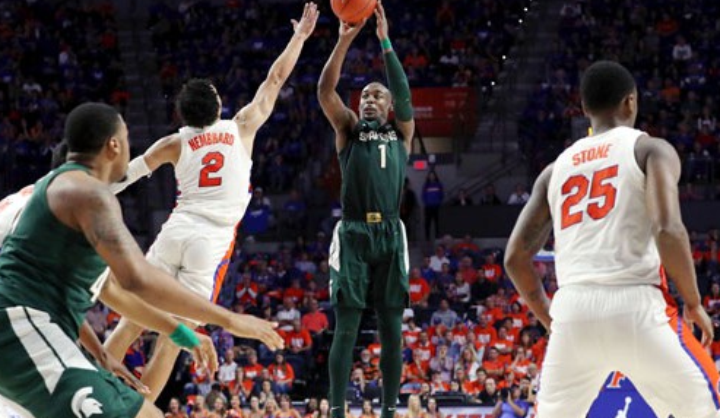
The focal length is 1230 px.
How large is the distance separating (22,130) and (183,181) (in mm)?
18657

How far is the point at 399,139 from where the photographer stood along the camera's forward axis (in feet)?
32.2

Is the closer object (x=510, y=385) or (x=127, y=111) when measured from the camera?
(x=510, y=385)

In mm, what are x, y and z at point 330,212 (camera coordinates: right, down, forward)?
(-591, 74, 24840)

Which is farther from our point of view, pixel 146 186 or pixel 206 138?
pixel 146 186

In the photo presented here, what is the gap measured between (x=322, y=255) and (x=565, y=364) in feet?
57.2

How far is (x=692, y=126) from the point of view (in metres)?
24.9

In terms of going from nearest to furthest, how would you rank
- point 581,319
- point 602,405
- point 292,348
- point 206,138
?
point 581,319
point 206,138
point 602,405
point 292,348

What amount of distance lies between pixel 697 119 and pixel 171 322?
20.8 m

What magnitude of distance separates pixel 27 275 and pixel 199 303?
33.4 inches

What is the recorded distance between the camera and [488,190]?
24312 millimetres

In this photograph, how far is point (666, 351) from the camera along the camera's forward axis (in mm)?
5728

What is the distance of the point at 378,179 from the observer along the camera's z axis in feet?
31.5

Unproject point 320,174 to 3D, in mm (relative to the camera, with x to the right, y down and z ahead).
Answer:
(-848, -738, 26382)

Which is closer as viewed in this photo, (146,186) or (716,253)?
(716,253)

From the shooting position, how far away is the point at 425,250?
2404cm

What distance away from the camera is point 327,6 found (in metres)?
31.4

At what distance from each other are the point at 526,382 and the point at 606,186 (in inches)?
456

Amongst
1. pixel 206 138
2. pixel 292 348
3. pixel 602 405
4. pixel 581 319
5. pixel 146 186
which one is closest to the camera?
pixel 581 319

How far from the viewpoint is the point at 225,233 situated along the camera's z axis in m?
9.29

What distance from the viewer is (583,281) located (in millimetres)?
5986

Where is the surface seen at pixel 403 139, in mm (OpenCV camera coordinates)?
(352, -558, 9852)

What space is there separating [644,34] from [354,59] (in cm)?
681
